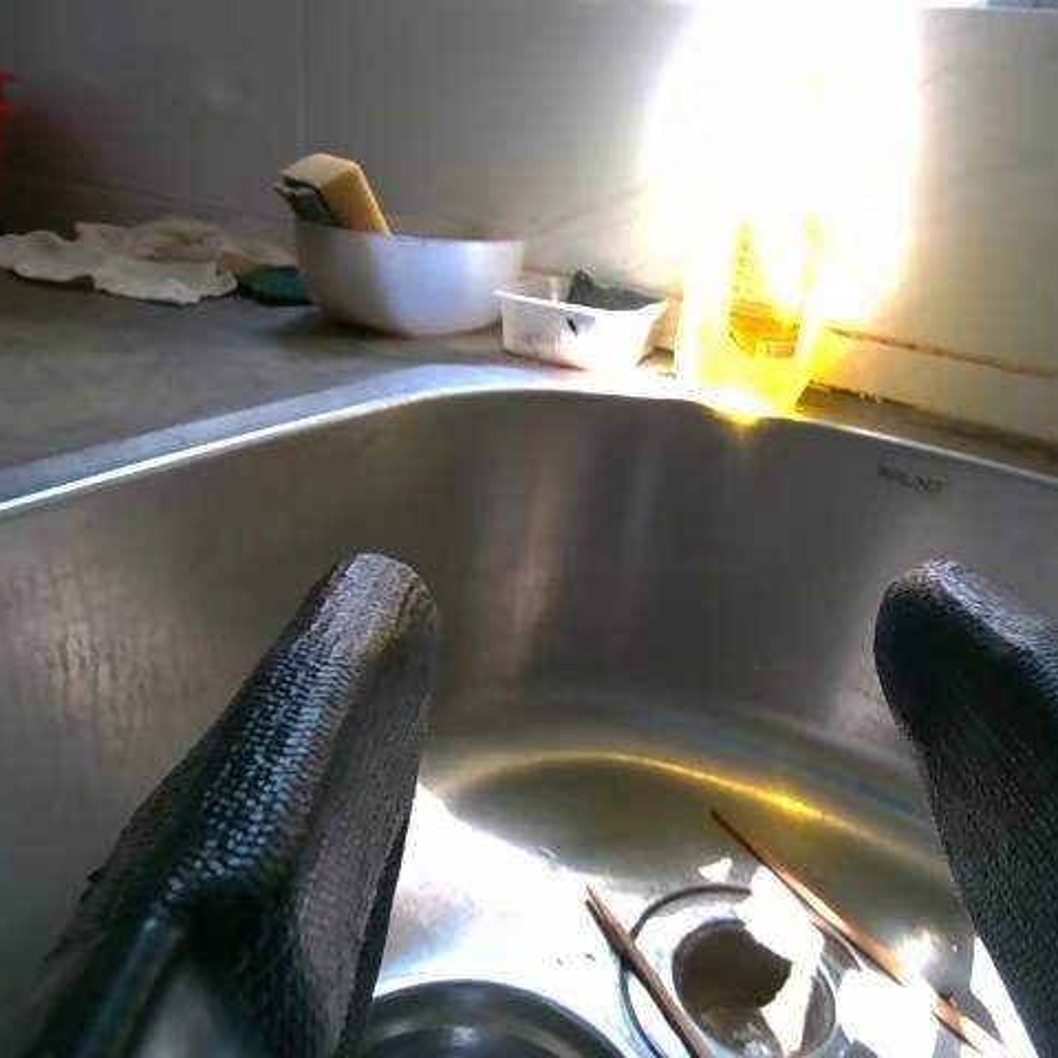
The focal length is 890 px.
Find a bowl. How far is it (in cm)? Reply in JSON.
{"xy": [417, 281], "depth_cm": 45.9}
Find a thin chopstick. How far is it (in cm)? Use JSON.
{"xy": [609, 924], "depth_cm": 38.5}
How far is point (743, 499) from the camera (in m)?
0.446
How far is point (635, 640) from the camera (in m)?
0.472
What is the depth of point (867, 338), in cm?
46.3
